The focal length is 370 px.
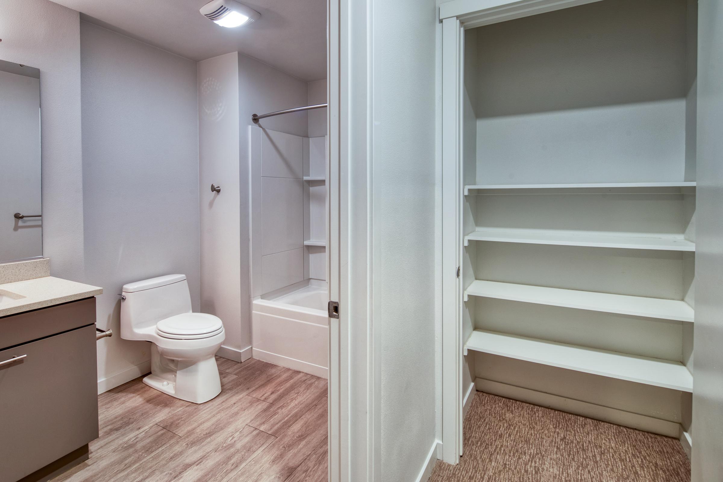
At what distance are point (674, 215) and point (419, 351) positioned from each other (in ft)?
4.92

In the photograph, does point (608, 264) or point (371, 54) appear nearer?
point (371, 54)

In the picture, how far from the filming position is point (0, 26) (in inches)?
74.6

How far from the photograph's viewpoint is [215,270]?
2947 mm

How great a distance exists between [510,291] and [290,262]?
193 cm

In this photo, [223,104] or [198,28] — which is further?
[223,104]

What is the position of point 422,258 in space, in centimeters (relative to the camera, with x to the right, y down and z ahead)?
(26, 8, 158)

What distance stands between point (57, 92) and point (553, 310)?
3131 millimetres

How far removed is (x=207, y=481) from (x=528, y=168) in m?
2.33

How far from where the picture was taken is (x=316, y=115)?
3.45 meters

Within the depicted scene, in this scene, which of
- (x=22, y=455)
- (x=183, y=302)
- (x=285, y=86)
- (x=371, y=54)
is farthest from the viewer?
(x=285, y=86)

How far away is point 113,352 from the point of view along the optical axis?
246 centimetres

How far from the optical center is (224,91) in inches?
110

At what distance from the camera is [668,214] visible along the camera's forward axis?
1.88 meters

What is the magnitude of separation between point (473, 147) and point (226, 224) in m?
1.89

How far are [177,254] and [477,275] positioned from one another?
87.3 inches

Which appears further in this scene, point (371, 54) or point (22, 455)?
point (22, 455)

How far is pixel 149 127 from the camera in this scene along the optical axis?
8.51ft

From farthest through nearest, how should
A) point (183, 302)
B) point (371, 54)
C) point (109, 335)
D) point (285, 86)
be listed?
point (285, 86), point (183, 302), point (109, 335), point (371, 54)

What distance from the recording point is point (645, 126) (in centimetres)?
192

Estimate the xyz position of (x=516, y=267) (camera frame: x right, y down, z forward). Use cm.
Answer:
(95, 16, 227)

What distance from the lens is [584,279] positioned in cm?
210

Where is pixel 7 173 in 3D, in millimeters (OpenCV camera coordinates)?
(-1842, -351, 1910)
